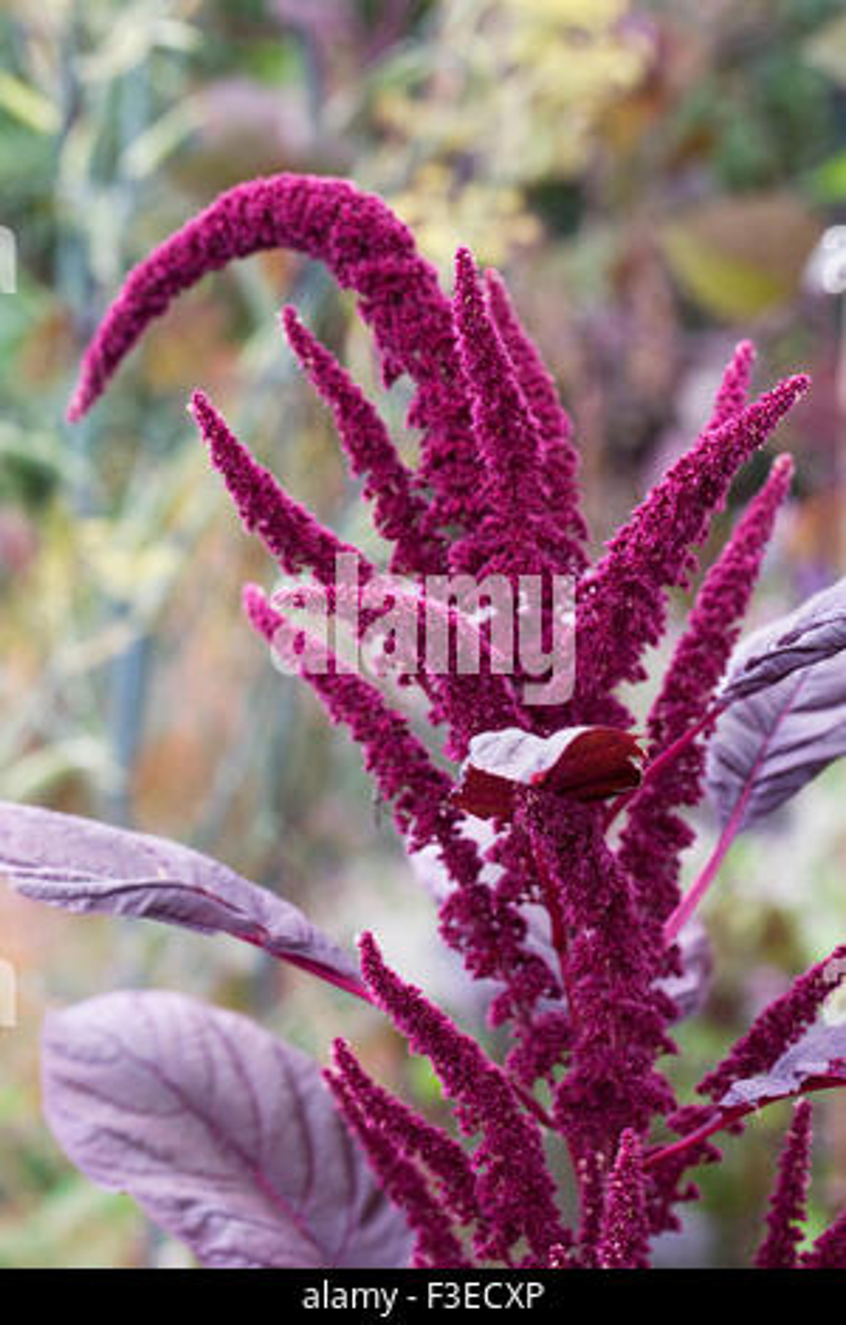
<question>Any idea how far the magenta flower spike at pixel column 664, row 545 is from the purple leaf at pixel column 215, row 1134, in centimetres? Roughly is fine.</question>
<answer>Around 28 centimetres.</answer>
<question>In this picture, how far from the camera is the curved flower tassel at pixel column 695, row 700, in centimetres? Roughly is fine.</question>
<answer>About 66 centimetres.</answer>
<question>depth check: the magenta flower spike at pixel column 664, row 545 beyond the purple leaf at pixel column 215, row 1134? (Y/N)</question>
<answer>N</answer>
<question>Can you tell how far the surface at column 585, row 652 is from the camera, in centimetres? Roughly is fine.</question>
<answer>Somewhere near 61 centimetres.</answer>
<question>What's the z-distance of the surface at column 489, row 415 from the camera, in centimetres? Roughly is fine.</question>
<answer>The depth is 59 centimetres.</answer>
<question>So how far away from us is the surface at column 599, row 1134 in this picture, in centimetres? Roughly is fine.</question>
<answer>Close to 65 centimetres.</answer>
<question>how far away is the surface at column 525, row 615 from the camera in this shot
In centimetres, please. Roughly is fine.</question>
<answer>Close to 63 centimetres.</answer>
